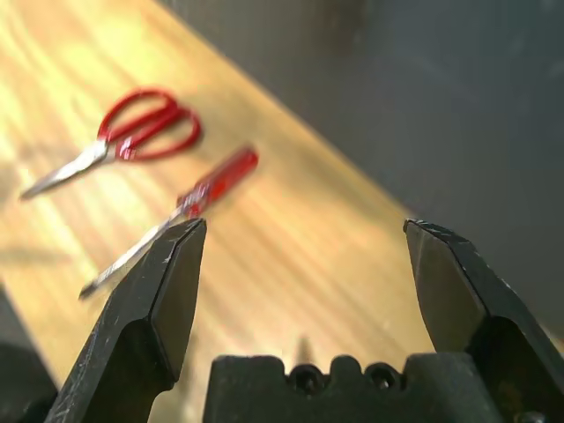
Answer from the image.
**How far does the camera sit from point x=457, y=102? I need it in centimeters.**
23.3 cm

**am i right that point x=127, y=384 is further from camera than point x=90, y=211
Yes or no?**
No

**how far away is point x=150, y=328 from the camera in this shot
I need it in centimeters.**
7.7 cm

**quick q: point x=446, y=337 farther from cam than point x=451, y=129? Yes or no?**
No

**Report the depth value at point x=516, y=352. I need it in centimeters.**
7.2 cm

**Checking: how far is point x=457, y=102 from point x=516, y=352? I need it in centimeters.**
20.3 cm

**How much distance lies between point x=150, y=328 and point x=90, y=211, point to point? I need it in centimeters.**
24.4 cm

